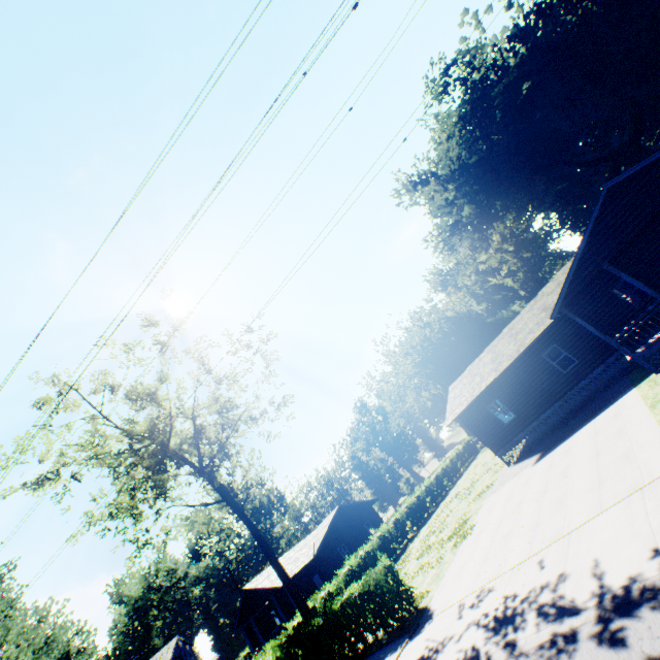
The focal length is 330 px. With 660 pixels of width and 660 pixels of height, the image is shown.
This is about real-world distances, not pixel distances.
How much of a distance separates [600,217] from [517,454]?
595 inches

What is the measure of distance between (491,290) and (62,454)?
62.1 meters

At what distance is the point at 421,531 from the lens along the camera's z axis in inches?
1133

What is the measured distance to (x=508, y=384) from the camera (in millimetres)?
21969

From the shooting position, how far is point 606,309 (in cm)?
1875

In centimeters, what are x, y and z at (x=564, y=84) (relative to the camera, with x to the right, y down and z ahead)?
(2163, -2267, 3042)

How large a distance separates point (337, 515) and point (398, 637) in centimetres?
2725

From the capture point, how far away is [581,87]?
29.9m

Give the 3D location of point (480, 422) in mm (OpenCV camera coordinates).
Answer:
(10543, 6485, 23188)

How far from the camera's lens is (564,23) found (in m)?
30.5

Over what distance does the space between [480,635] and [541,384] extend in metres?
16.5

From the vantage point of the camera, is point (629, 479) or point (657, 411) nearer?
point (629, 479)

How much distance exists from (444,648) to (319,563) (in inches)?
1133

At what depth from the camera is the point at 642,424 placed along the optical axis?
1098 centimetres

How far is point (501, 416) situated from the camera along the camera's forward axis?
2838 cm

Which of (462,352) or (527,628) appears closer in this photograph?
(527,628)

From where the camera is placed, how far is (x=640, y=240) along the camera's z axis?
1777 centimetres

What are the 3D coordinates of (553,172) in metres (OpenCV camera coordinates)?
(27.97, -19.70, 41.34)

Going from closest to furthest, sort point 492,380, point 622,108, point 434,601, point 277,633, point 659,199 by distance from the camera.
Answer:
point 434,601 → point 659,199 → point 492,380 → point 622,108 → point 277,633

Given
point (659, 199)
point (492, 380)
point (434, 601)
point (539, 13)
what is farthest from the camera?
point (539, 13)

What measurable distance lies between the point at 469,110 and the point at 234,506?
49904 mm

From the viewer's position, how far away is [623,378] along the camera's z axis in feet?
58.3

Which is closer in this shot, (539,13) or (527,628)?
(527,628)
